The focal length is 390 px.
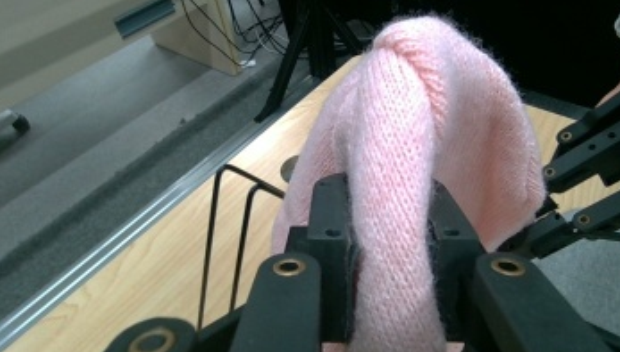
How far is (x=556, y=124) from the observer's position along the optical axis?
0.456 meters

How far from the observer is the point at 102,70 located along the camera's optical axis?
1.776 m

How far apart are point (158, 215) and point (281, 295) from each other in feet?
3.976

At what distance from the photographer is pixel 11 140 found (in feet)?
4.925

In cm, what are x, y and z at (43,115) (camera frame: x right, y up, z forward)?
(-104.7, 23.9, 159.0)

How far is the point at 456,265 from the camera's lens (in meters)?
0.077

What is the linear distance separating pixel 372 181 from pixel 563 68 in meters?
1.369

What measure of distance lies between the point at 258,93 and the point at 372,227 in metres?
1.531

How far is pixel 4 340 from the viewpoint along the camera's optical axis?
3.217 ft

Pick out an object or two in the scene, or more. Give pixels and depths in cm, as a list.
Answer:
- pink hat (395, 238): 7.7 cm

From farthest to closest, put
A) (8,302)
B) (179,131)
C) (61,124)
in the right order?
1. (61,124)
2. (179,131)
3. (8,302)

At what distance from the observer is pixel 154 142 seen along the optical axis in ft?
4.642

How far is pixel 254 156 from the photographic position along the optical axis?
1.566ft

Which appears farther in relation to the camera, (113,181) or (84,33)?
(113,181)

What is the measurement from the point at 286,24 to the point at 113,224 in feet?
3.119

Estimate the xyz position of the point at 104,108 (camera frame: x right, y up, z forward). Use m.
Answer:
(-0.809, 0.268, 1.582)

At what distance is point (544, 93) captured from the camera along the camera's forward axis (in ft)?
4.093

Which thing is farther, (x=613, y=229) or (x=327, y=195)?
(x=613, y=229)
